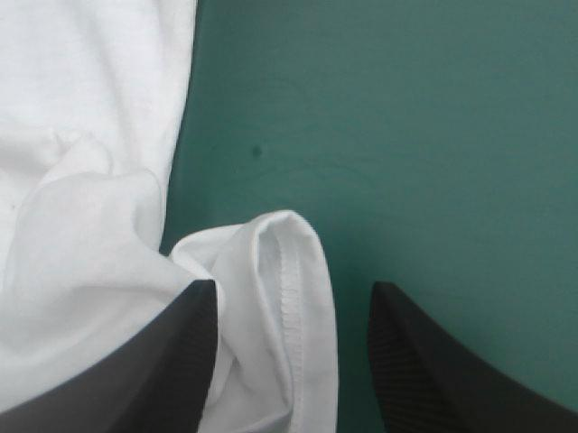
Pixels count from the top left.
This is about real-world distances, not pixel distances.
Prompt: What distance is there between pixel x=329, y=198 and pixel x=101, y=142? Round it.
Response: Around 9 cm.

Prompt: is pixel x=182, y=73 behind pixel x=511, y=277 depth-wise
Write 1 for yes and 0 for no.
Response: 1

Prompt: what is distance between pixel x=511, y=277 and pixel x=182, y=73
Round it.
Response: Around 14 cm.

